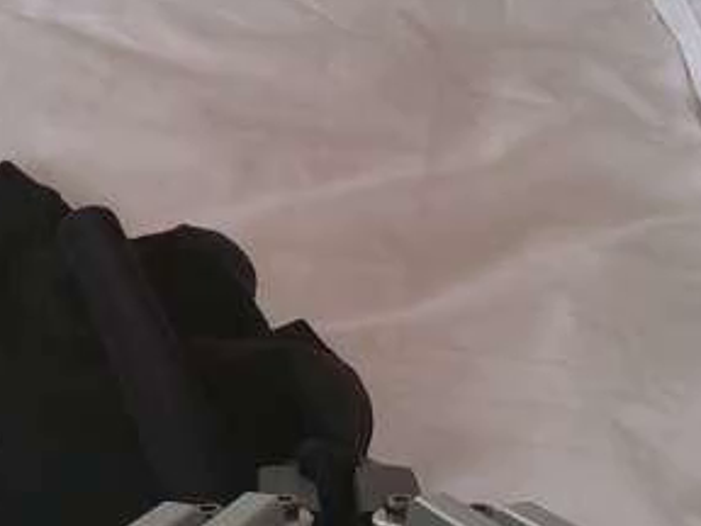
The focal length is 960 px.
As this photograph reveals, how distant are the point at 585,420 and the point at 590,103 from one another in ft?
1.162

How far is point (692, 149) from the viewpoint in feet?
2.210

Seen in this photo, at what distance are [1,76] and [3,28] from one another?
50 mm

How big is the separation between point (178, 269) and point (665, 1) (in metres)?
0.720

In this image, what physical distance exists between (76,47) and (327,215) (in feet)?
0.543

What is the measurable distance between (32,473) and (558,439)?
7.52 inches

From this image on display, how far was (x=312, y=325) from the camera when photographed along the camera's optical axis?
0.375 metres

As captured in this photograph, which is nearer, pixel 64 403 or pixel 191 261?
pixel 64 403

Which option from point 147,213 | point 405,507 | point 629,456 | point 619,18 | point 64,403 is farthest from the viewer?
point 619,18

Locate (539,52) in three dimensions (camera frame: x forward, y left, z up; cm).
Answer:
(72.1, -13.9, 15.7)

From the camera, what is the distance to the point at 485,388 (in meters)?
0.370

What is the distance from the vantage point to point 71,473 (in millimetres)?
264

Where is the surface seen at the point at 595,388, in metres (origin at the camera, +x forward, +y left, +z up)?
(0.385, -0.096, -0.050)

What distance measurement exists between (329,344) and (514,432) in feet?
0.249

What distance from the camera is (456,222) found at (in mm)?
480

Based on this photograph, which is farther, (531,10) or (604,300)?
(531,10)

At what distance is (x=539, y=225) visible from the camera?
505mm

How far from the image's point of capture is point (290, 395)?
281mm

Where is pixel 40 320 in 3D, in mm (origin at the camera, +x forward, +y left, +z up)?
(322, 107, -20)

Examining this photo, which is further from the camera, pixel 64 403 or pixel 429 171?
pixel 429 171

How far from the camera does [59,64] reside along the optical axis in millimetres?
470

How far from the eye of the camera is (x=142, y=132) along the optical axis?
0.448 metres

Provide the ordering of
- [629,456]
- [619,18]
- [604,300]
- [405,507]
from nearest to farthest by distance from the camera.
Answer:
[405,507], [629,456], [604,300], [619,18]
